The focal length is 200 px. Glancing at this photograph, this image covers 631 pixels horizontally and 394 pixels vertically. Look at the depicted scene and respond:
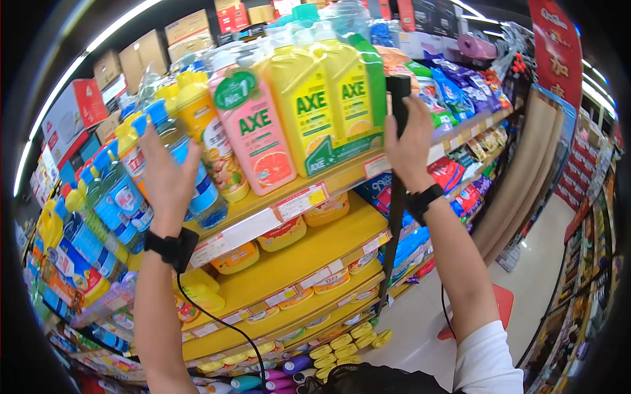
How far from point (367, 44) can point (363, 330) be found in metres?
1.440

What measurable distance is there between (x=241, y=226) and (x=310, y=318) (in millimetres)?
580

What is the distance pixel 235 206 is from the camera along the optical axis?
34.0cm

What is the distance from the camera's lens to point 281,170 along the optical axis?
1.085 feet

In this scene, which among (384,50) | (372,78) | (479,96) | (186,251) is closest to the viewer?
(186,251)

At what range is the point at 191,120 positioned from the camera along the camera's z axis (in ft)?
0.769

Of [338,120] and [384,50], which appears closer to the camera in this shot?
[338,120]

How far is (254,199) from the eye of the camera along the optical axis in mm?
346

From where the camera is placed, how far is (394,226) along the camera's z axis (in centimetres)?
57.7

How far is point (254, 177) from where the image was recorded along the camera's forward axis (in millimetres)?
310

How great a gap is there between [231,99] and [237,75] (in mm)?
35

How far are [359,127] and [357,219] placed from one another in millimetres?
333

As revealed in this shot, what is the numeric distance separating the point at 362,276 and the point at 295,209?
1.751 feet

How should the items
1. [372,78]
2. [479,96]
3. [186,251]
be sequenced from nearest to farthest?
[186,251]
[372,78]
[479,96]

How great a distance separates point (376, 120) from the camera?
35.1 cm

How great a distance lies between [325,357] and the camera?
98.9 centimetres

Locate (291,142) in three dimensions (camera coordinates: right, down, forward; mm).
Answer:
(-48, -97, 307)

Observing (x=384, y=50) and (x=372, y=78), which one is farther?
(x=384, y=50)

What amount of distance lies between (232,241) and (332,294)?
510 millimetres

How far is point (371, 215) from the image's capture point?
60.8 cm

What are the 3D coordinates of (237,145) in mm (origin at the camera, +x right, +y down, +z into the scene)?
(-124, -87, 272)

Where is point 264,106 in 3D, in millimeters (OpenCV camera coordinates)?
(-84, -141, 259)
